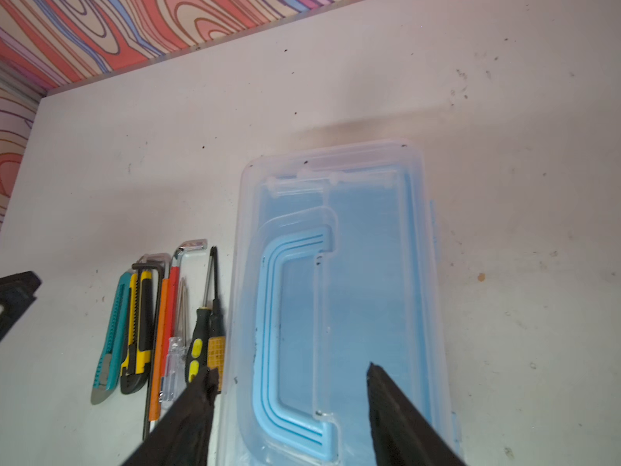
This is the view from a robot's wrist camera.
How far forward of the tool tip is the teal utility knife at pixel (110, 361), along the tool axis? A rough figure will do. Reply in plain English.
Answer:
It's 18 cm.
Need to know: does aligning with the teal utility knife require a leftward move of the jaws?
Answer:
yes
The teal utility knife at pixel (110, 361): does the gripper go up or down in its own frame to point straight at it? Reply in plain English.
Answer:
It's down in the gripper's frame.
